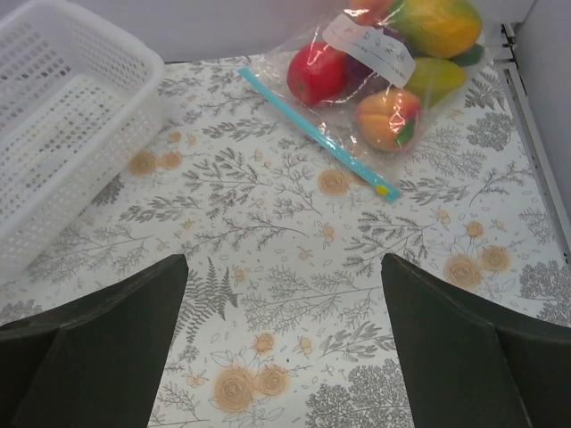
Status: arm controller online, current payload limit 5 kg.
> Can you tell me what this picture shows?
Two dark gripper fingers reach over a floral-patterned surface with a white plastic basket on the left and a clear bag of colorful fruit-like items at the top.
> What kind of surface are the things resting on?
A white surface with a floral pattern
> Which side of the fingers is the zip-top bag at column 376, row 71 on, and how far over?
The horizontal offset in the image from the tool tip to the zip-top bag at column 376, row 71 is 103mm to the right.
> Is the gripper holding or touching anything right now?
No, the gripper is open and nothing is between its fingers.
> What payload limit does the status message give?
The payload limit is 5 kg.
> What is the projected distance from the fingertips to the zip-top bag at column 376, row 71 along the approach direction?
Only counting the approach direction, the zip-top bag at column 376, row 71 is forward of the fingertip plane by 304mm.
